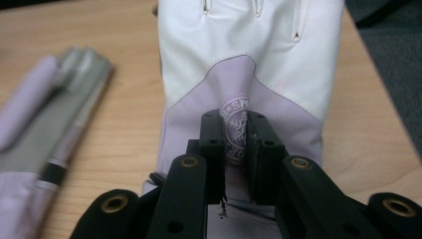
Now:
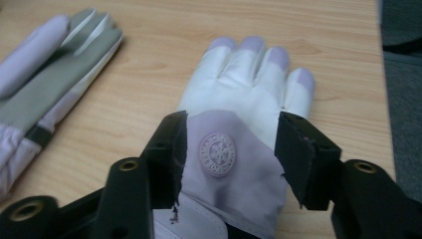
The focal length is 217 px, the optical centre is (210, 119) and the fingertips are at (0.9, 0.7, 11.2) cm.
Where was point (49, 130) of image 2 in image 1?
[61, 167]
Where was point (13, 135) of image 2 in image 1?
[26, 180]
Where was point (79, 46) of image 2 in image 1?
[70, 81]
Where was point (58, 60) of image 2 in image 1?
[55, 98]
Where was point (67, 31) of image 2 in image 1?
[57, 70]
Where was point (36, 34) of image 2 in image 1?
[28, 80]
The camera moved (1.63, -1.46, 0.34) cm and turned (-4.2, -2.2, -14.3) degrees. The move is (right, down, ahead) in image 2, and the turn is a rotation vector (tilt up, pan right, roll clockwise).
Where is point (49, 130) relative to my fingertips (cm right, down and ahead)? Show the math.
Same point in image 1: (61, 167)
Lens distortion: small
Corrected for the turn = (61, 167) rotated by (4.2, 2.2, 14.3) degrees = (69, 114)
Parallax in x = 69 - 49 = 20 px
Pixels from centre = 69 - 210 = -141 px
Depth = (focal length * move right - pixels from centre * move ahead) / parallax = (217 * 1.63 - (-141) * 0.34) / 20 = (353.71 - (-47.94)) / 20 = 401.65 / 20 = 20.1 cm
Right of the camera ≈ -15.1 cm
Down from the camera ≈ 1.1 cm
Offset = (right, down, depth) - fingertips = (-15.1, 1.1, 20.1) - (0.9, 0.7, 11.2) = (-16.0, 0.4, 8.9) cm
If I closed now, would that point be between the fingertips? no
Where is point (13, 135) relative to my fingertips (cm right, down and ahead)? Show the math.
Same point in image 1: (26, 180)
Lens distortion: small
Corrected for the turn = (26, 180) rotated by (4.2, 2.2, 14.3) degrees = (35, 118)
Parallax in x = 35 - 13 = 22 px
Pixels from centre = 35 - 210 = -175 px
Depth = (focal length * move right - pixels from centre * move ahead) / parallax = (217 * 1.63 - (-175) * 0.34) / 22 = (353.71 - (-59.5)) / 22 = 413.21 / 22 = 18.8 cm
Right of the camera ≈ -17.3 cm
Down from the camera ≈ 1.5 cm
Offset = (right, down, depth) - fingertips = (-17.3, 1.5, 18.8) - (0.9, 0.7, 11.2) = (-18.2, 0.8, 7.6) cm
If I closed now, would that point be between the fingertips? no
